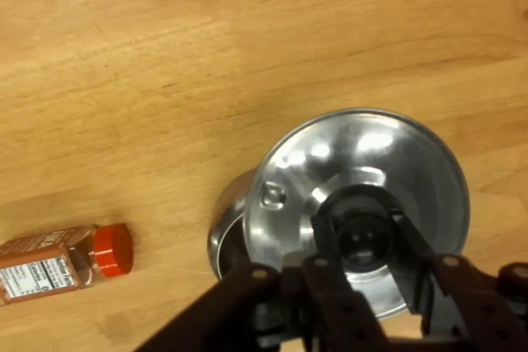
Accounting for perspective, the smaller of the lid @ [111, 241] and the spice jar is the lid.
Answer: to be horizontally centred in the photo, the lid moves right.
